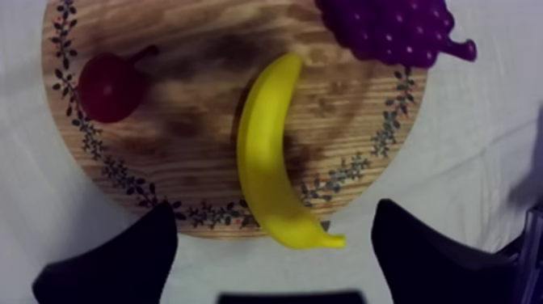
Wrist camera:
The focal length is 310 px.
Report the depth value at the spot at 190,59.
~9.2 in
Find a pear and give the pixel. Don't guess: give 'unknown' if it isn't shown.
unknown
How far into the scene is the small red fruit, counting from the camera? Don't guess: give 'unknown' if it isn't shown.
~7.3 in
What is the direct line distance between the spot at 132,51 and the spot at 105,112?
~2.3 in
